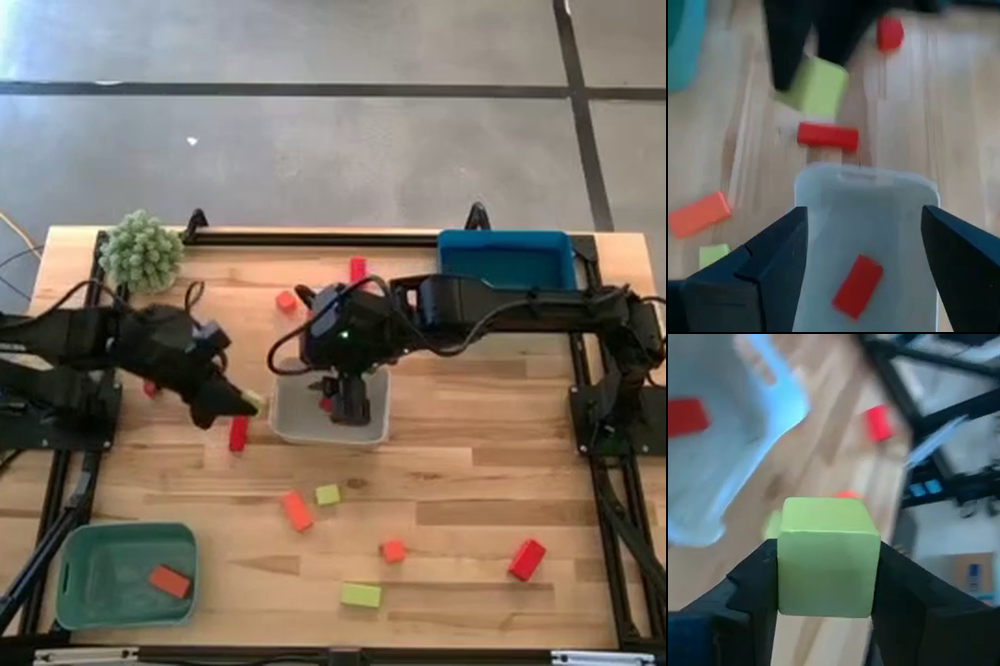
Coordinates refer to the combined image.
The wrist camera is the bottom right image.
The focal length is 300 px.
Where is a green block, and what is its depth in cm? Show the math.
Pixel: (828, 553)
Opposite edges: (778, 557), (878, 557)
Size in pixels = 878 − 778 = 100 px
Actual size ≈ 2.9 cm
Distance = focal length × actual size ÷ size in pixels = 300 × 2.9 ÷ 100 = 8.7 cm
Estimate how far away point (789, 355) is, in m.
0.430
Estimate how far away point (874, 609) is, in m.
0.088
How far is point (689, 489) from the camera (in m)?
0.284
